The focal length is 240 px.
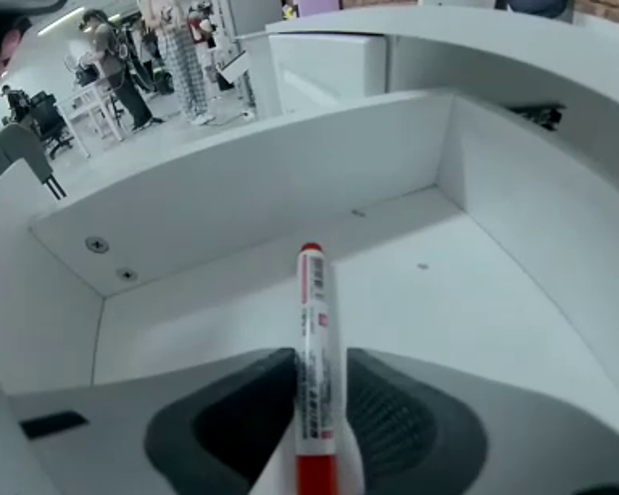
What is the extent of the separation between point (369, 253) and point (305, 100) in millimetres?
254

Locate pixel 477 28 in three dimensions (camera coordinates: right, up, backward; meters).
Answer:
(0.061, 0.079, -0.056)

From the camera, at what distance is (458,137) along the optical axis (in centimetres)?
14.0

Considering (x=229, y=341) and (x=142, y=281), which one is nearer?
(x=229, y=341)

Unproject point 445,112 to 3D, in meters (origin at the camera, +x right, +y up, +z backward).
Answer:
(0.091, 0.090, -0.135)

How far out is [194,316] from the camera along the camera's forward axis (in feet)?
0.457

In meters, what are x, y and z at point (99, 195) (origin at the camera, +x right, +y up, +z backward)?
(-0.113, 0.025, -0.106)

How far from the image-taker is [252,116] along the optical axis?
2.064 m

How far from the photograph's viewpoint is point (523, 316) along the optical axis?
0.107m

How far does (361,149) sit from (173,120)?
10.368ft

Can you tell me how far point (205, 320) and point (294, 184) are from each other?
0.317ft

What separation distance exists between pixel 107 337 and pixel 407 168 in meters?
0.240

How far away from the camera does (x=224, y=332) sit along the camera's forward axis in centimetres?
13.1

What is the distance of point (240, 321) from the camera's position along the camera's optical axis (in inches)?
5.29

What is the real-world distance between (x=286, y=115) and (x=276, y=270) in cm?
9.2

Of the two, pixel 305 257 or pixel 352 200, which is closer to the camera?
pixel 305 257

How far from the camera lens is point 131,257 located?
0.140 meters

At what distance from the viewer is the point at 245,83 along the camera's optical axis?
2114mm

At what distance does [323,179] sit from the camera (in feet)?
0.483

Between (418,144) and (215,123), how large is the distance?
2.470 metres
